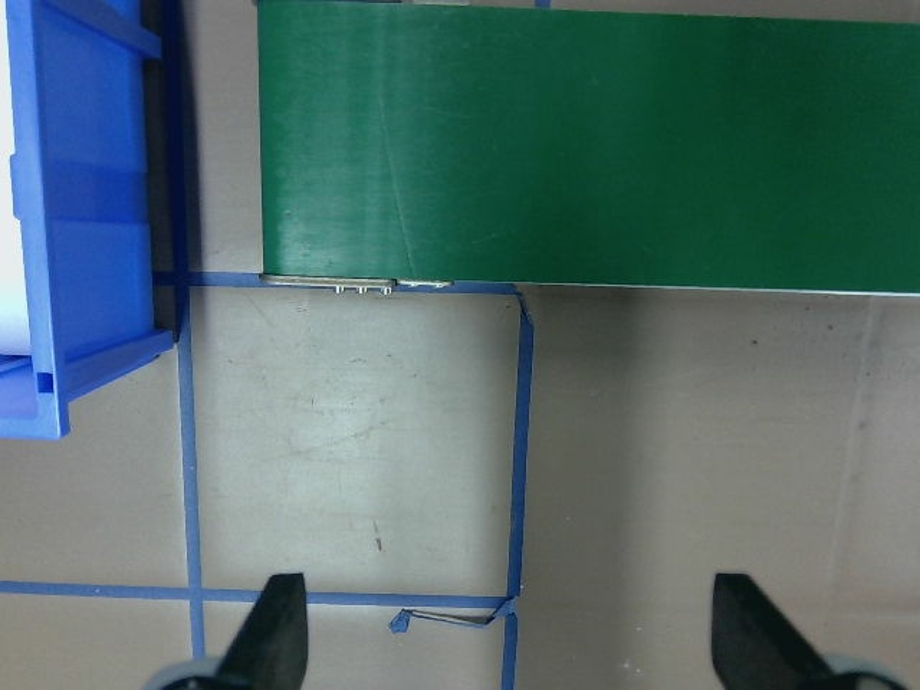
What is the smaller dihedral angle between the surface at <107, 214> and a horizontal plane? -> about 88°
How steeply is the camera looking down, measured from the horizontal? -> about 80°
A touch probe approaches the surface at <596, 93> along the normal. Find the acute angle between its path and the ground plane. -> about 89°
